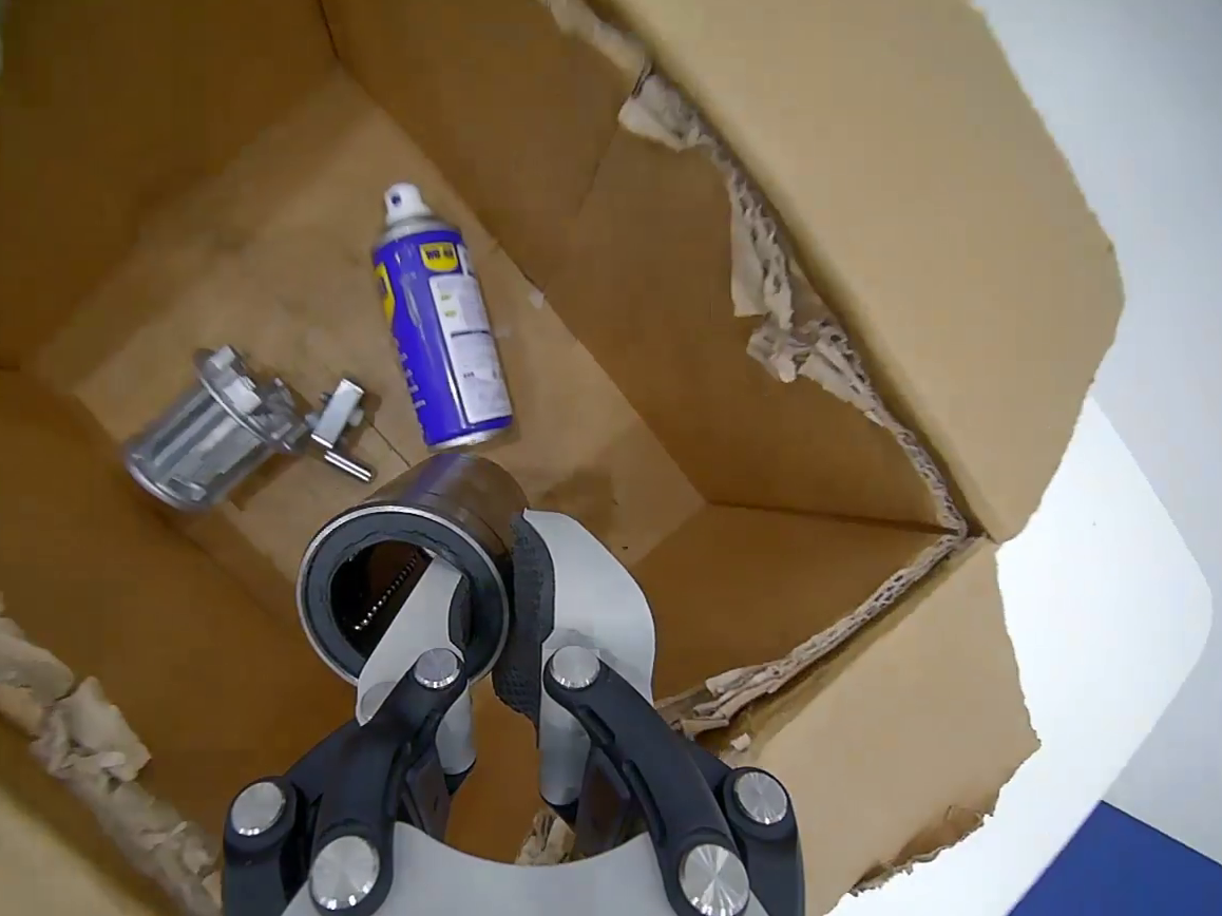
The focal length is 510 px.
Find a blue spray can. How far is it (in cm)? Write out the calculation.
Position in the image: (442, 327)
Opposite edges: (399, 182), (474, 443)
Apparent span = √((474 − 399)² + (443 − 182)²) = 272 px
Actual span ≈ 12.2 cm
Depth = focal length × actual span ÷ apparent span = 510 × 12.2 ÷ 272 = 22.9 cm
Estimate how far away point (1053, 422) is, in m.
0.139
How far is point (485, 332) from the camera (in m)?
0.235
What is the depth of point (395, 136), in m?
0.244
